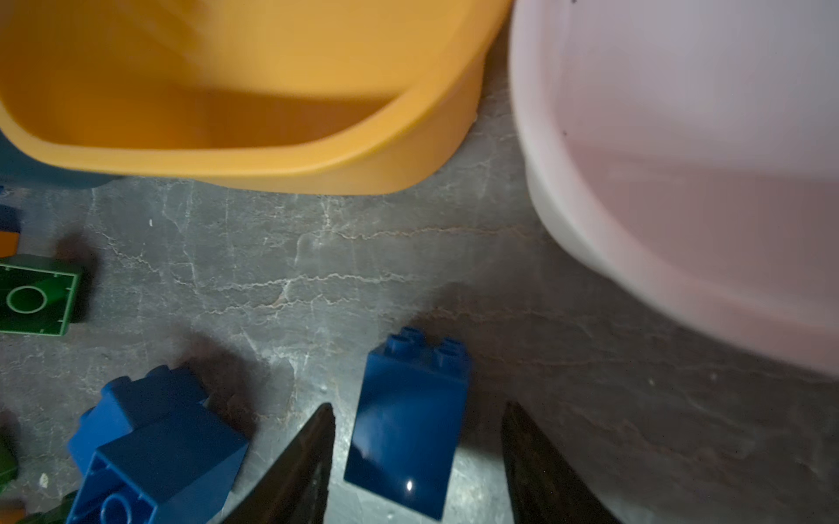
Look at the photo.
Suppose the blue block at [412, 402] and the blue brick at [138, 402] swapped positions. From the camera's view, which side of the blue brick at [138, 402] would the blue block at [412, 402] sit on, right or left?
left
In a horizontally flipped copy of this photo, is the blue block at [412, 402] to the right or left of the blue brick at [138, 402]?
left
With the camera held level facing north, which way from centre lies the white container at [677, 101], east or west?
east
